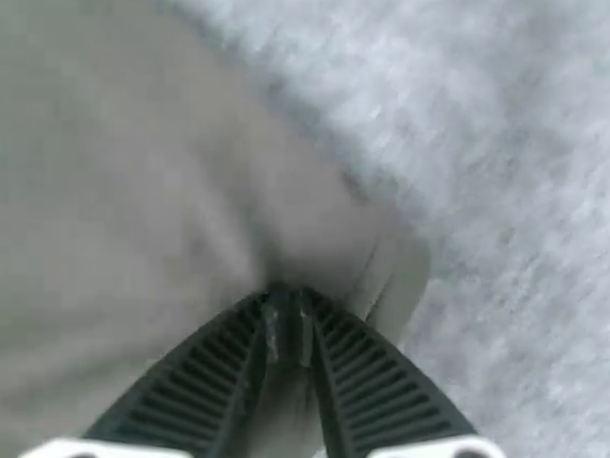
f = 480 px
From where the camera is, is pixel (590,226) the more distant one compared to pixel (214,65)? Answer yes or no. -> Yes
From where the camera is, is pixel (33,233) the more distant one compared to pixel (344,455)? Answer yes or no. -> Yes
From where the camera is, is pixel (264,197) the more distant one compared to pixel (550,448)? Answer yes or no. -> No
need distance pixel (413,115) to pixel (33,233)
[cm] -> 10.7
Is pixel (413,115) nearer than 30 cm to the camera or not? Answer yes or no. -> Yes
How far are pixel (550,448) and pixel (344,455) from each other? [cm] -> 12.0
How far would I have to move to get from pixel (264,197) to pixel (214,65) in a straight line? [cm] -> 3.6
